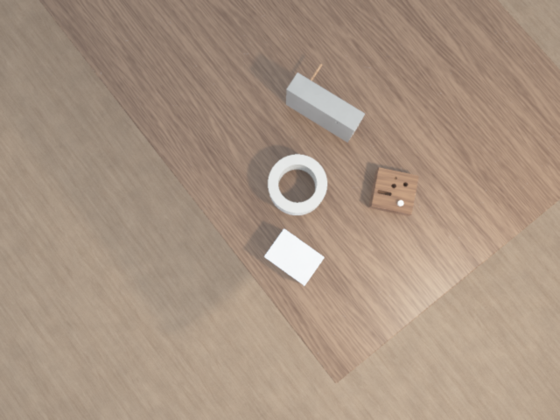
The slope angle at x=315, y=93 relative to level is 0°.
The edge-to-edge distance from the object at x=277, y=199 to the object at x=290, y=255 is 1.4 in.
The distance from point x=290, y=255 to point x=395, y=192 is 9.5 in.
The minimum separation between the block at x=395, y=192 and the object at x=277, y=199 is 3.7 in.
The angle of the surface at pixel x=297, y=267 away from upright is 90°.
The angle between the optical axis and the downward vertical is 6°.
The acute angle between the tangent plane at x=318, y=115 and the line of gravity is 0°.
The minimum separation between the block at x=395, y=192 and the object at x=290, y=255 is 5.5 in.
